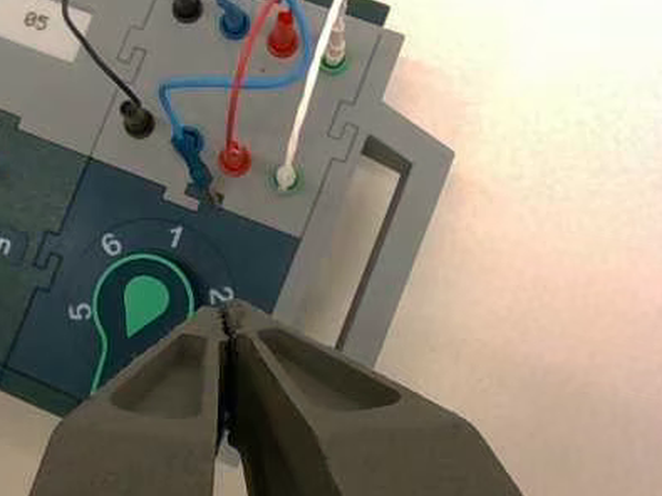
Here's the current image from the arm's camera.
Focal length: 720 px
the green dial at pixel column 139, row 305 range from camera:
28.2 cm
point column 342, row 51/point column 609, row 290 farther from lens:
Point column 609, row 290
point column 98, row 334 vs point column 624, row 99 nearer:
Point column 98, row 334
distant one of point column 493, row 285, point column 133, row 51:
Point column 493, row 285
